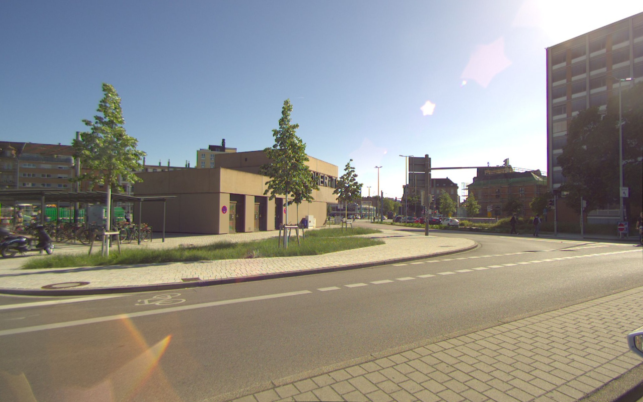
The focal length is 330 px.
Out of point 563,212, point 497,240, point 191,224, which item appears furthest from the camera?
point 563,212

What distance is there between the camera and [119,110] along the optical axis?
11.7 metres

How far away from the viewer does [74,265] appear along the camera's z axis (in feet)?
31.3

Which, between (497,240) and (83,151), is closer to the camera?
(83,151)

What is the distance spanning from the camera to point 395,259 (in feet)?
34.6

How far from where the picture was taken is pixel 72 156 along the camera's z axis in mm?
11263

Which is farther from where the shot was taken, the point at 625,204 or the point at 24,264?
the point at 625,204

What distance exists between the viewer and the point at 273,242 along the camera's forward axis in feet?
50.3

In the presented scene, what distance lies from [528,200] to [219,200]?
72004 mm

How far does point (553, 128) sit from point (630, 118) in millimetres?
34435

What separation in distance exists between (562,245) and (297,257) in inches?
512

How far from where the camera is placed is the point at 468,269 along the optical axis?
27.9ft

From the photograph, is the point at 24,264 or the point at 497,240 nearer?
the point at 24,264

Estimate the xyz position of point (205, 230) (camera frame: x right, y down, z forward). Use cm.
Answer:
(-852, 188, 2377)

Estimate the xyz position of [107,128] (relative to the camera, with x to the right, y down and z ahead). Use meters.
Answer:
(-7.35, -2.44, 11.21)

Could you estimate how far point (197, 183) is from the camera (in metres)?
24.0

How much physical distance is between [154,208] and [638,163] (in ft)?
171

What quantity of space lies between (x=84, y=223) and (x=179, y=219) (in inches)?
249

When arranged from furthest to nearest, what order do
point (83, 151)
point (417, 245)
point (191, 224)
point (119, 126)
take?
point (191, 224) > point (417, 245) > point (119, 126) > point (83, 151)

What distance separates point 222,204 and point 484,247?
17023 millimetres

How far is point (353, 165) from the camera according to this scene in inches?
1069

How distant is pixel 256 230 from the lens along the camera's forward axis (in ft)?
81.5

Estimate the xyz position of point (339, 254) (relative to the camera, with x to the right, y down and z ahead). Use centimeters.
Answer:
(53, 169, 1147)
